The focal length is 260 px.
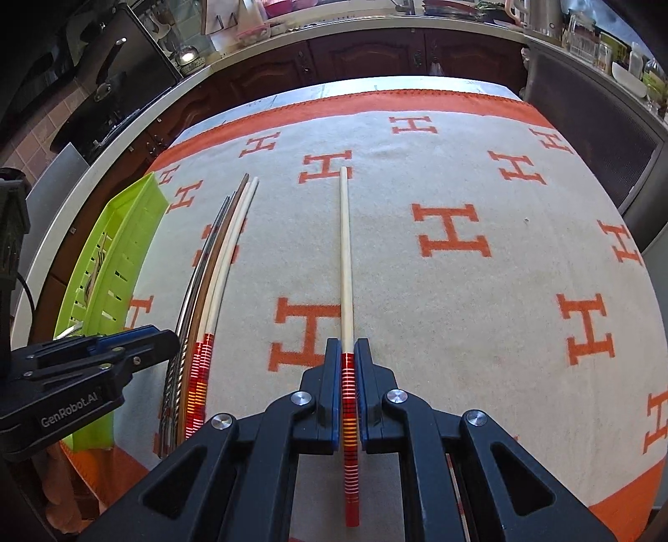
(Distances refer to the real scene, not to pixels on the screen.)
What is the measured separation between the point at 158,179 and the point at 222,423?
0.408m

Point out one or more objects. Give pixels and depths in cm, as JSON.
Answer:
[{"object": "lone red-banded chopstick", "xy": [345, 259], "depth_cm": 15.7}]

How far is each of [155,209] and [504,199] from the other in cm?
34.4

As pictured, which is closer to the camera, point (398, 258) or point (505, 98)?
point (398, 258)

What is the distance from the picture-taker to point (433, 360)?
12.1 centimetres

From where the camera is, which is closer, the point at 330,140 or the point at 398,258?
the point at 398,258

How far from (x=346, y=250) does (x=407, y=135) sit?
148mm

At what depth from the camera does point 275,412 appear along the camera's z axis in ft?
0.223

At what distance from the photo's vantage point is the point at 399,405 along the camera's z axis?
7.2cm

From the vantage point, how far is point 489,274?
135 millimetres

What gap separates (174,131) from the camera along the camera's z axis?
50.0 cm

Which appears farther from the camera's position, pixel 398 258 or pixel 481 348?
pixel 398 258

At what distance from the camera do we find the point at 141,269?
20.2 cm

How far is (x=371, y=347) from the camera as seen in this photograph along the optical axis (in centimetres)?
13.0

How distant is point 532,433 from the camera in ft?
0.292

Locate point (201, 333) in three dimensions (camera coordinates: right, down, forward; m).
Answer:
(-0.095, 0.031, 0.148)

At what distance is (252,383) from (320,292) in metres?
0.067

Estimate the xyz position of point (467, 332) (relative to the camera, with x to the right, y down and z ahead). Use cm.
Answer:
(6.4, 2.4, 12.3)
